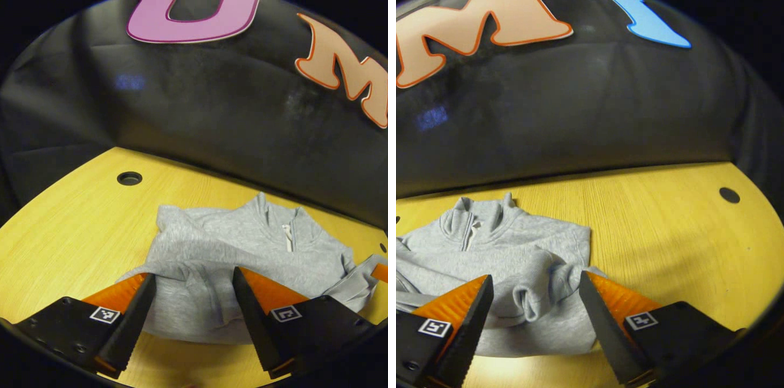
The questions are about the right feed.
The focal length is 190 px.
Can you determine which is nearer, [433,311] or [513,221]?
[433,311]

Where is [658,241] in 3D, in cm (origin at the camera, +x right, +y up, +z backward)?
(10.4, -7.3, -25.0)

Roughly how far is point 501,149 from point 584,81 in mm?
235

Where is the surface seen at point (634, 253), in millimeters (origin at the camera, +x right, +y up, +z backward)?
(64, -87, -235)

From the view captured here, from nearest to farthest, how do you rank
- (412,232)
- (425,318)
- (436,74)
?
(425,318) < (436,74) < (412,232)

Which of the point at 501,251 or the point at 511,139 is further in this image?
the point at 511,139

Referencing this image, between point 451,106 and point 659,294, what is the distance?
49.6 cm

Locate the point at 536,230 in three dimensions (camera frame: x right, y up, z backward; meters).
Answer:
(-0.078, -0.062, -0.264)

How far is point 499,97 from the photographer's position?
10.99 inches

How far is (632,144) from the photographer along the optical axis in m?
0.392

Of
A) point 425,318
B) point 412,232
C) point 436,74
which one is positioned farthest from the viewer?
point 412,232

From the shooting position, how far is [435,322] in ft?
0.138

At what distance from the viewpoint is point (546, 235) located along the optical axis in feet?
0.835

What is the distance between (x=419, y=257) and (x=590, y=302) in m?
0.307

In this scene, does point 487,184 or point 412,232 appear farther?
point 487,184

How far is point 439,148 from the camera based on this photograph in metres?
0.304

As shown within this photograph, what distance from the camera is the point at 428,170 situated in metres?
0.328

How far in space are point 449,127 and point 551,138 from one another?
0.225 metres

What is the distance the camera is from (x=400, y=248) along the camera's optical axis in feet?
0.656

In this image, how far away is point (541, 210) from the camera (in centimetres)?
31.9

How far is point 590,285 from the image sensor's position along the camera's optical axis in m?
0.123

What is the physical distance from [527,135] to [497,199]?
6.38 inches

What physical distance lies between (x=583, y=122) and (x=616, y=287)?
33.0 cm
